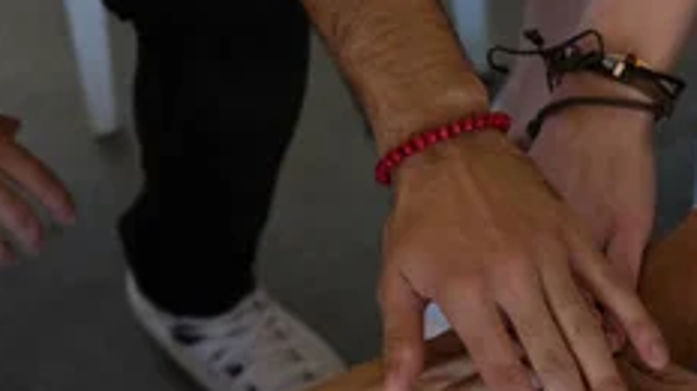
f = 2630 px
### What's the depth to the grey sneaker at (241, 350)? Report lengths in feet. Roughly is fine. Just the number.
8

